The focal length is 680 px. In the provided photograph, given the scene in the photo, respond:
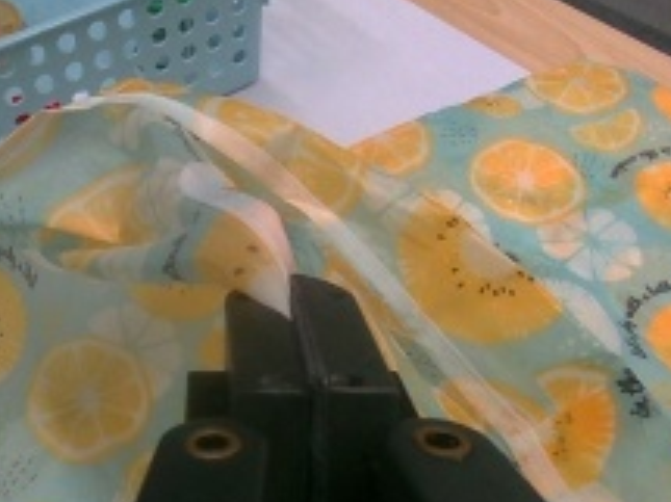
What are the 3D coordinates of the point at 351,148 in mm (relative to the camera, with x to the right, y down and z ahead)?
(6, -50, 343)

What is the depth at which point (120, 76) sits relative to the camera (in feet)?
1.036

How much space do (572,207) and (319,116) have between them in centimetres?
13.1

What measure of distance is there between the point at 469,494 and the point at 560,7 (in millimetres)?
472

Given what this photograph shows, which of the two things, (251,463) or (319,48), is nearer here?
(251,463)

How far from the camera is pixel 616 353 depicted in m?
0.261

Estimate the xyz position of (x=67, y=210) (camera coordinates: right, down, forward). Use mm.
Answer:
(-70, -11, 170)

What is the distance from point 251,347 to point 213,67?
0.933ft

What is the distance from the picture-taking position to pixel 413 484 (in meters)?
0.067

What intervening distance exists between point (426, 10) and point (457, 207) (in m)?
0.196

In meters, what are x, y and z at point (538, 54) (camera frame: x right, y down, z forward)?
(0.119, -0.118, 0.443)

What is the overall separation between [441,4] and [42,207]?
0.364 m

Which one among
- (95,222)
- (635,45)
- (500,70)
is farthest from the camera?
(635,45)

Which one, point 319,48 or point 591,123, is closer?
point 591,123

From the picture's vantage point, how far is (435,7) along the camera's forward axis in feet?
1.534

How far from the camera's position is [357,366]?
0.086 meters

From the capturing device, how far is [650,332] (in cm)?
28.7

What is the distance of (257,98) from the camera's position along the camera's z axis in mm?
374

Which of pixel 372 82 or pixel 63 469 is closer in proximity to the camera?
pixel 63 469

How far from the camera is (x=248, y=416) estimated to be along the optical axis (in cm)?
7.9

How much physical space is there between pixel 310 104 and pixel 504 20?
0.164m

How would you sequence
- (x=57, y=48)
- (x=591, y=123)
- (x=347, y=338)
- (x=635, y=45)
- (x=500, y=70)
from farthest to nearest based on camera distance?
(x=635, y=45)
(x=500, y=70)
(x=591, y=123)
(x=57, y=48)
(x=347, y=338)

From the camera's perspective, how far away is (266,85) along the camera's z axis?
0.382 m
